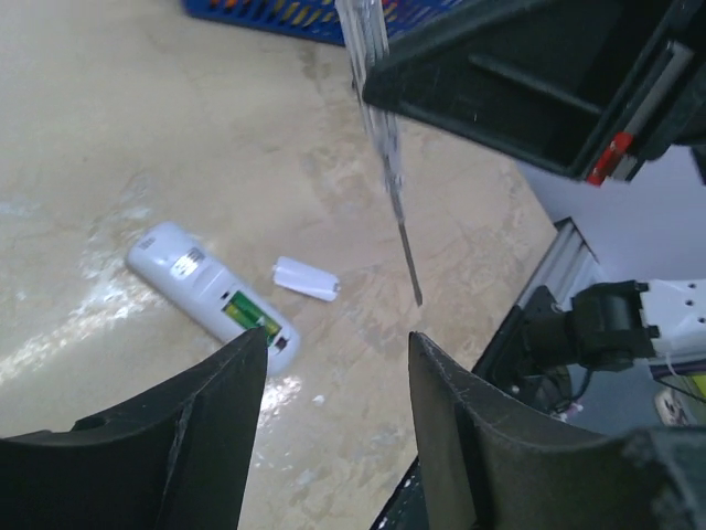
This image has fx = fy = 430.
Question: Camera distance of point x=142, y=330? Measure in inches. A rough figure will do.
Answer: 12 in

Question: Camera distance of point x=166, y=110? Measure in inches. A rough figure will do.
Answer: 14 in

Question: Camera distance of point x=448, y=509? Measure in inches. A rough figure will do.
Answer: 3 in

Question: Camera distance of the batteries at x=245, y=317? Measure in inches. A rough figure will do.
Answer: 13 in

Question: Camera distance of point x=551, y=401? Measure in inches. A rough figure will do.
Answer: 21 in

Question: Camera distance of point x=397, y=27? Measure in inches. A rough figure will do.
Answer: 20 in

